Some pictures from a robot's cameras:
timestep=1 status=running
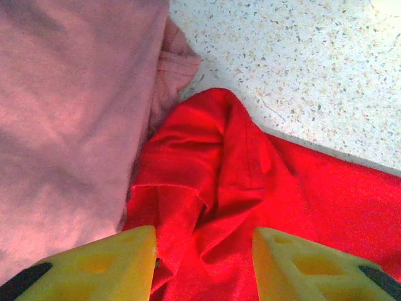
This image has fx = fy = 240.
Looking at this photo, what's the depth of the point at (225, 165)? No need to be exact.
18 cm.
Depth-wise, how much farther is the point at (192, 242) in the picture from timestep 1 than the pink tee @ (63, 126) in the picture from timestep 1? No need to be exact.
By about 3 cm.
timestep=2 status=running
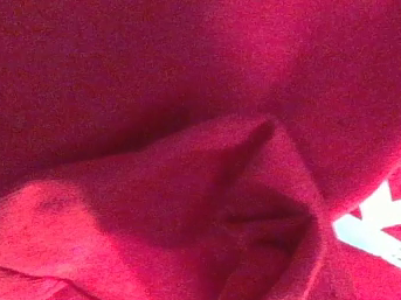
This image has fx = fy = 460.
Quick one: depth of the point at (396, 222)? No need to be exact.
Roughly 14 cm.
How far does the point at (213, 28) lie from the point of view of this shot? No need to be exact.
Somewhere near 11 cm.
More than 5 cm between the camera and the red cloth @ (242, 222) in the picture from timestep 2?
Yes.
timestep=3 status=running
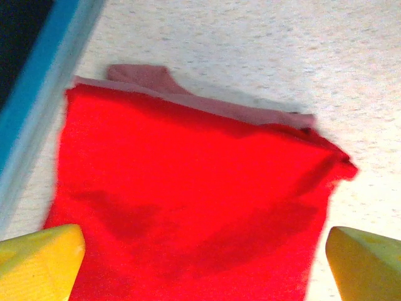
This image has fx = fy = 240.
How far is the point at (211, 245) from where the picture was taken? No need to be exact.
Approximately 22 cm.
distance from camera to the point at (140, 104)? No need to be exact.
Estimated at 21 cm.
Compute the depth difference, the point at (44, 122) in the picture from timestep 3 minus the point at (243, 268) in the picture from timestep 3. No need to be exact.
7 cm more distance.
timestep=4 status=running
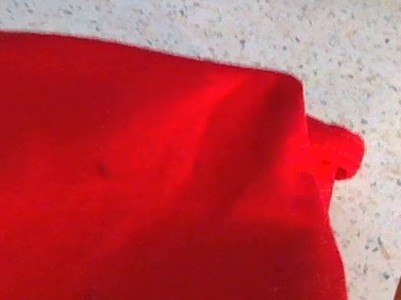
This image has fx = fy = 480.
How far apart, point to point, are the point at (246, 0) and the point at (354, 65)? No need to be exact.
~7 cm
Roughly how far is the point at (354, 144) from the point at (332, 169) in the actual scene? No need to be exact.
It comes to 1 cm.
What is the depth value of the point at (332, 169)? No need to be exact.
About 17 cm.
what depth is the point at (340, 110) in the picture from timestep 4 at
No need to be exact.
24 cm or so.
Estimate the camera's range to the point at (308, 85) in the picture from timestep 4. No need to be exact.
I'd estimate 25 cm.
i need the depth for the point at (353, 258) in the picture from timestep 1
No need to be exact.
I'd estimate 7 cm.
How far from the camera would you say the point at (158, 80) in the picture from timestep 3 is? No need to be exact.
I'd say 27 cm.
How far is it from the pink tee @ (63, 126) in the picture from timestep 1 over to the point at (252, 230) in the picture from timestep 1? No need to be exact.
It's about 16 cm.
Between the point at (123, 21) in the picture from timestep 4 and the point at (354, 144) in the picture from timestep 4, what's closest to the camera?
The point at (354, 144) in the picture from timestep 4, by the look of it.
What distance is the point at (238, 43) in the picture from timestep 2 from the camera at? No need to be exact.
I'd say 11 cm.
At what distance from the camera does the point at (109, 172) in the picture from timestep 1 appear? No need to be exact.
Roughly 16 cm from the viewpoint.
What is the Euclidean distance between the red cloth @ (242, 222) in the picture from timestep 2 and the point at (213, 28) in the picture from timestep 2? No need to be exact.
Best guess: 5 cm.
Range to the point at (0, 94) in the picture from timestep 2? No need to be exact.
Around 10 cm.
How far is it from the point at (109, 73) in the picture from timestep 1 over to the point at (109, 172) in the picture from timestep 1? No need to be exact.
I get 6 cm.
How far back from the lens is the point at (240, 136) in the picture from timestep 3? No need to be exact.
Around 21 cm.
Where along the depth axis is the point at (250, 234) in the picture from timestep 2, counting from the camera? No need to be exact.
11 cm from the camera.
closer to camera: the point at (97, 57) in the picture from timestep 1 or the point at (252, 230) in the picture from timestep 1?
The point at (97, 57) in the picture from timestep 1 is the nearer one.
